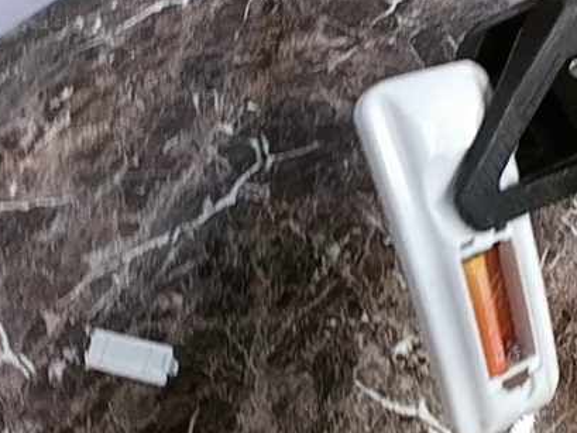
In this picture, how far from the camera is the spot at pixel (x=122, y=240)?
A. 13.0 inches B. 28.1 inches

A

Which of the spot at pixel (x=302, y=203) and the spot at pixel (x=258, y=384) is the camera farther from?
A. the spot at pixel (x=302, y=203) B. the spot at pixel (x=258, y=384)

A

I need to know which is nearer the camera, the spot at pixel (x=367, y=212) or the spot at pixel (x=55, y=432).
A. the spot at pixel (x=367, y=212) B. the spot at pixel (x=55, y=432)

B

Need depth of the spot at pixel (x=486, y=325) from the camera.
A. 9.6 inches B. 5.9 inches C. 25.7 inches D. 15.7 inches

B

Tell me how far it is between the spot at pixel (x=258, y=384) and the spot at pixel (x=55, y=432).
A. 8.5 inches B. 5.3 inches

B

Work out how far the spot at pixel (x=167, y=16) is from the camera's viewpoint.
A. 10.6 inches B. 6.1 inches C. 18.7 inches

C

